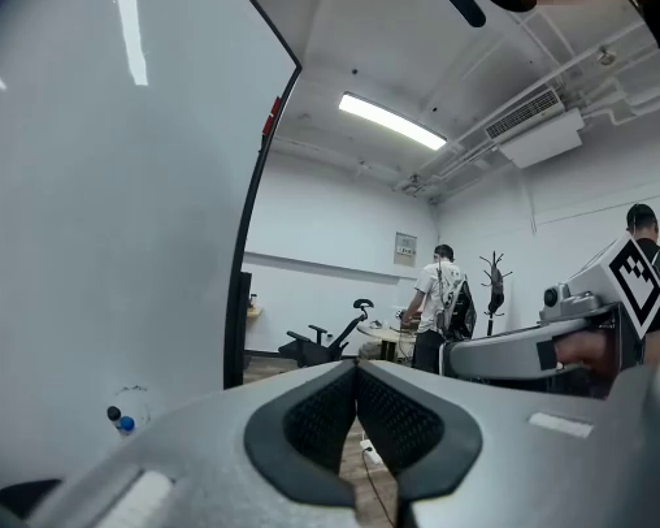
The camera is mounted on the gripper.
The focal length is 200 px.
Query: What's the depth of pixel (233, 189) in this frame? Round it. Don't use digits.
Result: thirty-three centimetres
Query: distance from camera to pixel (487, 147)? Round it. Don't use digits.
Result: one hundred eighty-four centimetres
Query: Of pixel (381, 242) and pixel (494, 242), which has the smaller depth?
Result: pixel (494, 242)
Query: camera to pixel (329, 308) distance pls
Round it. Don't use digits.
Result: two hundred eighty-nine centimetres
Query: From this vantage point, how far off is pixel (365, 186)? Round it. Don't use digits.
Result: three hundred twelve centimetres
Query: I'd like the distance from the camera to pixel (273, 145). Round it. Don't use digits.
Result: two hundred seventy-two centimetres
